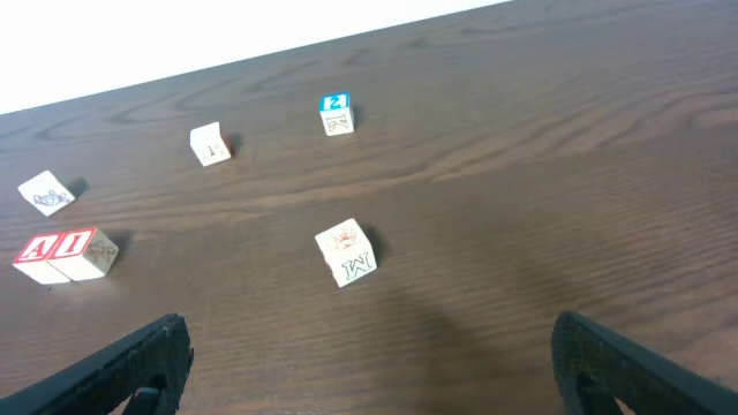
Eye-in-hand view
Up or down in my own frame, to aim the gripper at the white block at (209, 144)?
down

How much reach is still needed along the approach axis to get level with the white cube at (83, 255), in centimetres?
~17.5 cm

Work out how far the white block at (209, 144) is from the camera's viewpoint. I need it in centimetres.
~37.6 cm

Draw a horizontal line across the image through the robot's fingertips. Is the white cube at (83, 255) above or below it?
above

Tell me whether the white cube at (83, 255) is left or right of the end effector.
left

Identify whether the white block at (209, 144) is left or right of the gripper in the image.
left

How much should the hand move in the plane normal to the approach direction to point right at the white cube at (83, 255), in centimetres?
left by 22.2 cm and down by 8.5 cm

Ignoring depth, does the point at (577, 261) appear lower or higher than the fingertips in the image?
higher

